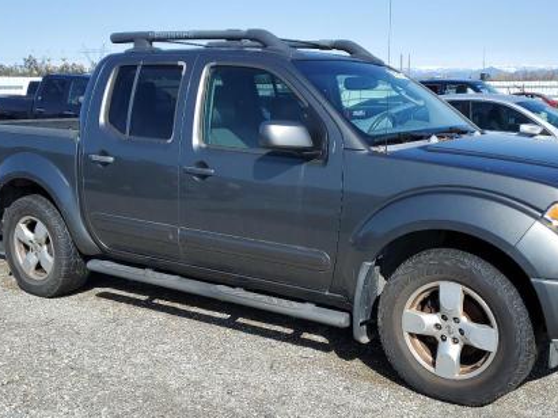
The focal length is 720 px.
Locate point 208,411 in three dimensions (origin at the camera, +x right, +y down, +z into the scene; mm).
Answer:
(-377, 1085, 3857)

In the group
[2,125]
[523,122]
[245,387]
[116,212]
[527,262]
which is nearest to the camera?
[527,262]

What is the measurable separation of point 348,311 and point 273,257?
1.84 feet

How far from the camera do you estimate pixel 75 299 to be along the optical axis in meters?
5.87

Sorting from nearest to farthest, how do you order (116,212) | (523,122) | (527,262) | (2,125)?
(527,262) → (116,212) → (2,125) → (523,122)

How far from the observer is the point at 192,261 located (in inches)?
193

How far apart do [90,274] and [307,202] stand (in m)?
2.66

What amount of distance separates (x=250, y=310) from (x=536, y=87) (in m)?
38.8

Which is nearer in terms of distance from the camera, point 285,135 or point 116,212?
point 285,135

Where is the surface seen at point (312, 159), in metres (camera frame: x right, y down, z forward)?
(0.20, -0.29, 4.22)

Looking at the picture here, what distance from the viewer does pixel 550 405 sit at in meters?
3.88

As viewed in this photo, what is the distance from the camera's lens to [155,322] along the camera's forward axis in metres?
5.30

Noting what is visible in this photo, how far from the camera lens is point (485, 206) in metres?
3.63

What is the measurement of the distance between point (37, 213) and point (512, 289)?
371 centimetres

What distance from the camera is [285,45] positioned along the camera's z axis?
4.74 m

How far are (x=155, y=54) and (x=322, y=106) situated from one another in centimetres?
151

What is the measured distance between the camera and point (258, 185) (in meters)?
4.41

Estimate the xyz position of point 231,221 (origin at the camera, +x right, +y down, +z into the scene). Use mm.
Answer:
(-298, 82, 4574)

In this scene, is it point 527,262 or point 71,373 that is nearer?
point 527,262

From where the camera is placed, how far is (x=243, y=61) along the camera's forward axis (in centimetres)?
466

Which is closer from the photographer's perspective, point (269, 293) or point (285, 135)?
point (285, 135)

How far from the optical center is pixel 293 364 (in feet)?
14.7

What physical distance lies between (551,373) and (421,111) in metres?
1.87
